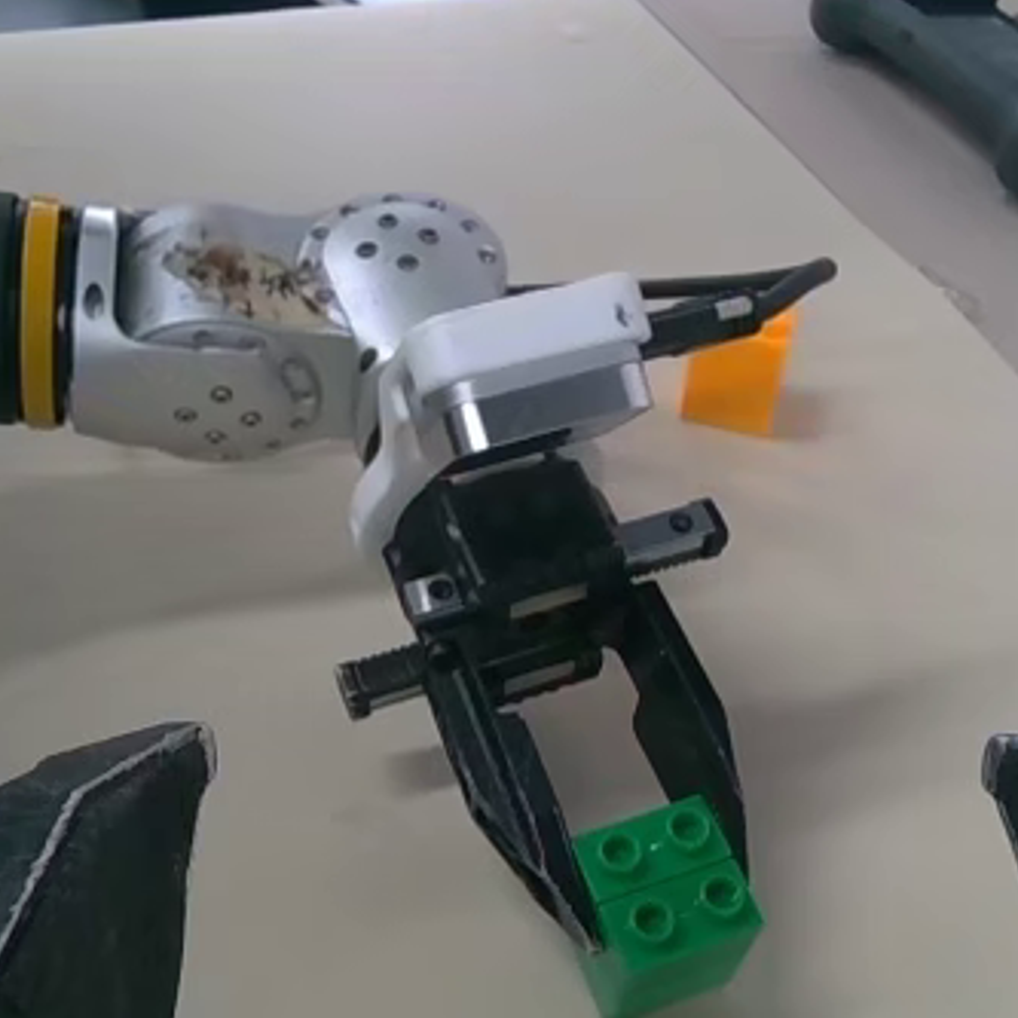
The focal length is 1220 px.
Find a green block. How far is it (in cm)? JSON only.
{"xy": [683, 930], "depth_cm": 24.1}
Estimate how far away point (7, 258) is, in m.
0.286
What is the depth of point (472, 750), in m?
0.263
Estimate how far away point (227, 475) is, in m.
0.377
